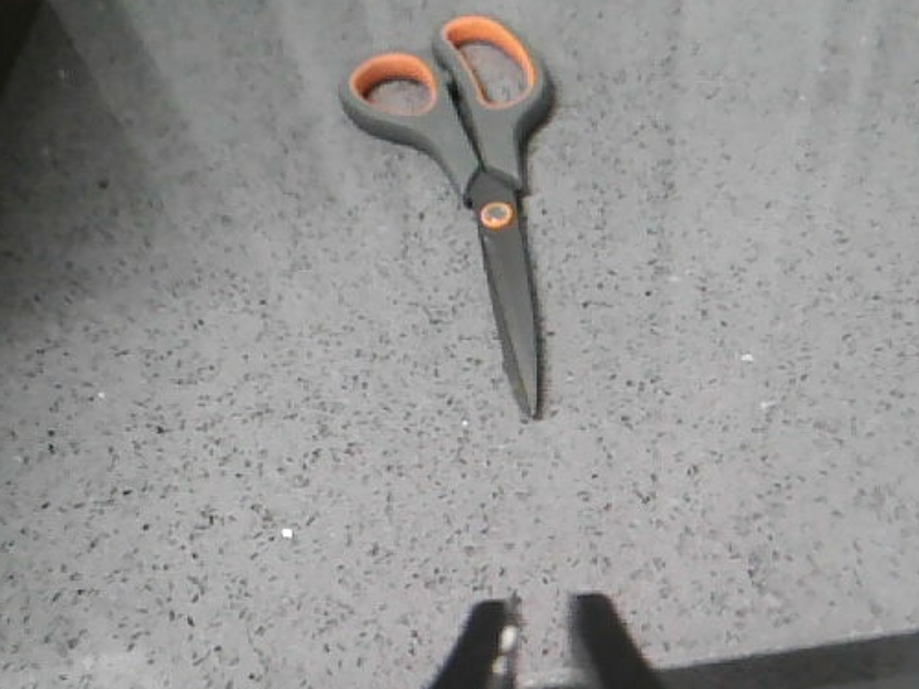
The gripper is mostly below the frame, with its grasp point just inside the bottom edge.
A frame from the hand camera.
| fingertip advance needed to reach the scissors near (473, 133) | 0.251 m |
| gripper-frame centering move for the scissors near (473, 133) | left 0.022 m / up 0.052 m |
